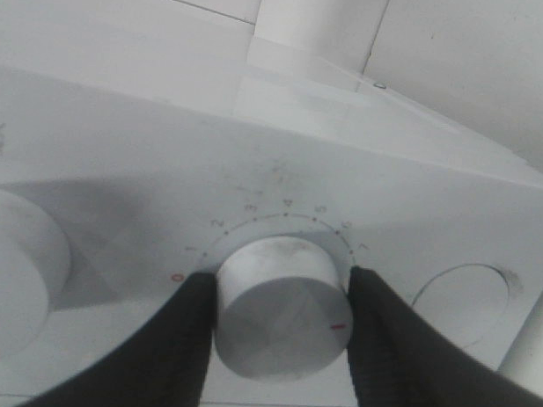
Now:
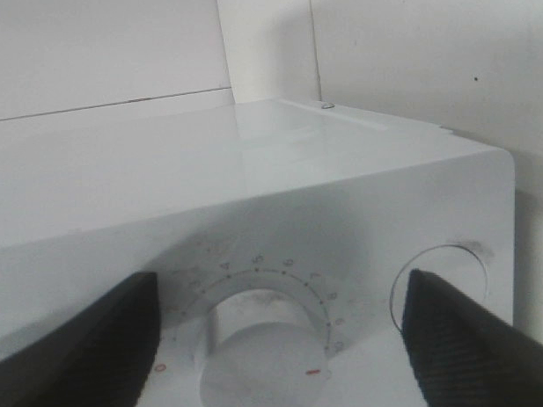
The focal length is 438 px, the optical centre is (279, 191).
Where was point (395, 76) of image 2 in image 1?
[465, 85]
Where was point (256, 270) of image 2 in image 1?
[314, 219]
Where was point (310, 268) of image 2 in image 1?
[362, 238]
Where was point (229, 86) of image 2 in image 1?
[253, 23]
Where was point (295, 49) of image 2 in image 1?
[353, 15]
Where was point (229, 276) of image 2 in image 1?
[286, 214]
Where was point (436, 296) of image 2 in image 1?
on the gripper
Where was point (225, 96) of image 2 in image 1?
[247, 31]
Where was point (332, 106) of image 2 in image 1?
[384, 87]
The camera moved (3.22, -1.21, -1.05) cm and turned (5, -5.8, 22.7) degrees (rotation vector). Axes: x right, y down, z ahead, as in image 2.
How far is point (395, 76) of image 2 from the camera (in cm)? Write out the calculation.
Match in image 1: (465, 85)
Lens distortion: small
Corrected for the turn = (465, 85) rotated by (-5, 5.8, -22.7) degrees = (463, 47)
Parallax in x = 463 - 395 = 68 px
Pixels from centre = 463 - 279 = 184 px
Depth = (focal length * move right - pixels from centre * move ahead) / parallax = (438 * 3.22 - 184 * (-1.05)) / 68 = (1410.36 - (-193.2)) / 68 = 1603.56 / 68 = 23.6 cm
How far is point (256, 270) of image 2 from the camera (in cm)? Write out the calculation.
Match in image 1: (314, 219)
Lens distortion: small
Corrected for the turn = (314, 219) rotated by (-5, 5.8, -22.7) degrees = (374, 232)
Parallax in x = 374 - 256 = 118 px
Pixels from centre = 374 - 279 = 95 px
Depth = (focal length * move right - pixels from centre * move ahead) / parallax = (438 * 3.22 - 95 * (-1.05)) / 118 = (1410.36 - (-99.75)) / 118 = 1510.11 / 118 = 12.8 cm
